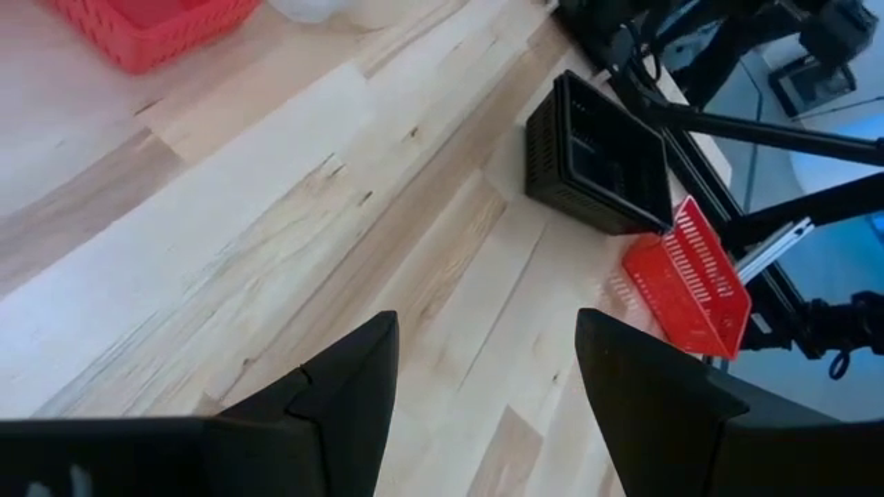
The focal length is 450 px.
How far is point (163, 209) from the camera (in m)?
0.240
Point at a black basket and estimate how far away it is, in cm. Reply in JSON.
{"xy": [597, 153], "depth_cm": 50.2}
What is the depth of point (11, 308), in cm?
19.5
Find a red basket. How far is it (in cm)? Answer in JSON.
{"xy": [695, 260], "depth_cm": 53.9}
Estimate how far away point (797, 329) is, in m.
0.722
